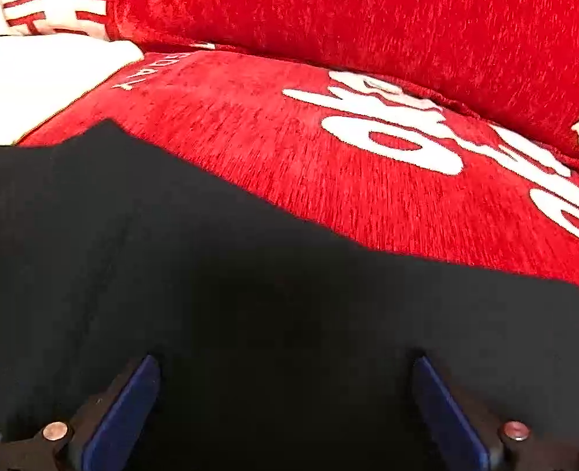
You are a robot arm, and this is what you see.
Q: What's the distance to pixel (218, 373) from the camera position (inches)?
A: 4.5 in.
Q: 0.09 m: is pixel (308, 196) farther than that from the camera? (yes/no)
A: Yes.
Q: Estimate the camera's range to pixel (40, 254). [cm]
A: 13.5 cm.
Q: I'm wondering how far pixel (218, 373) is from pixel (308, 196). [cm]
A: 12.6 cm.
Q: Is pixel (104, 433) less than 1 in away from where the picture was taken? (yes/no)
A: No.
